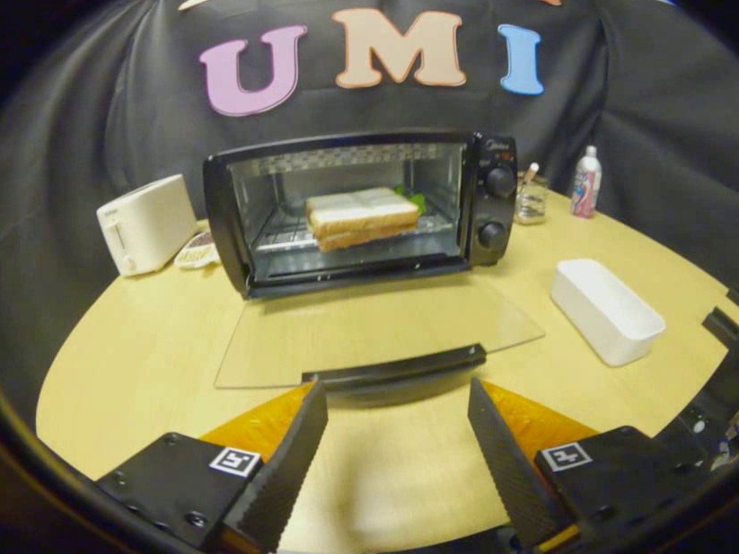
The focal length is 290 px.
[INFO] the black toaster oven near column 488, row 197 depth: 302 millimetres
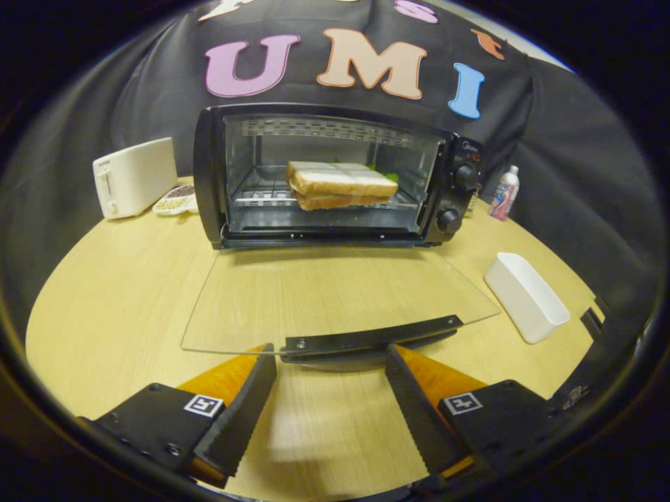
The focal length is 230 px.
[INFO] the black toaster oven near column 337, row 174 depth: 243 millimetres
